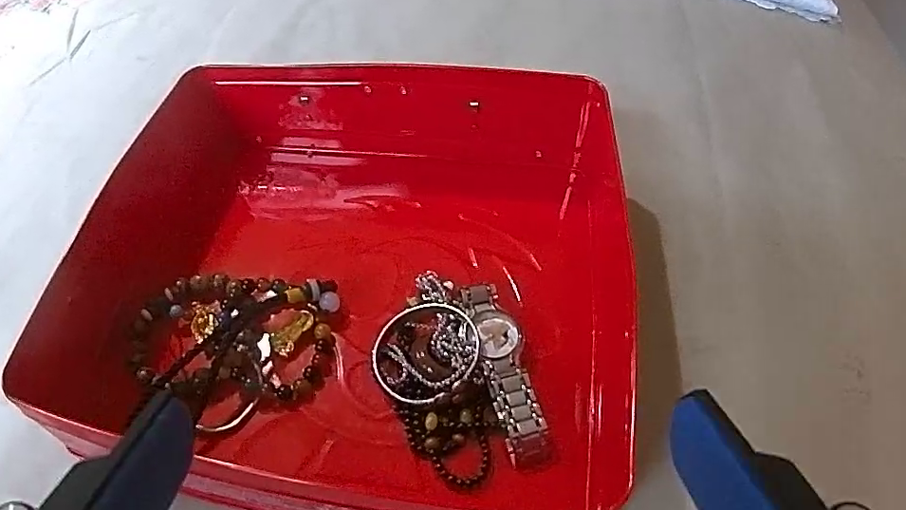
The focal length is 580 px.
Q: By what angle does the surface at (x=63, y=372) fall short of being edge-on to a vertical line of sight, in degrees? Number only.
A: 3
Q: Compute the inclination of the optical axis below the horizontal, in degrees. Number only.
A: 51
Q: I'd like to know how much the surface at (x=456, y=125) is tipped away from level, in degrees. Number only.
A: 78
